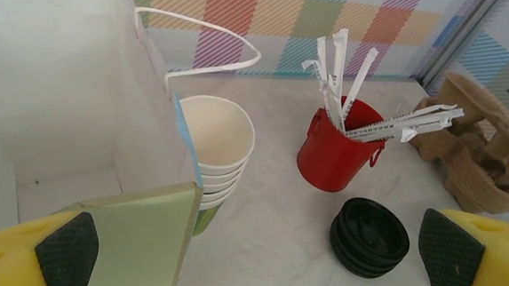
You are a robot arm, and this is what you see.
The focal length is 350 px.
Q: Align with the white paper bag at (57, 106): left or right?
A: Left
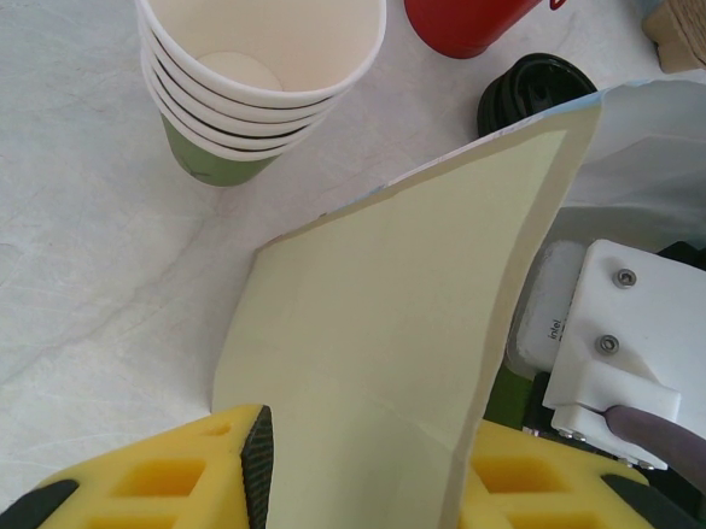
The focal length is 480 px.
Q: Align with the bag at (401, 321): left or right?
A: Right
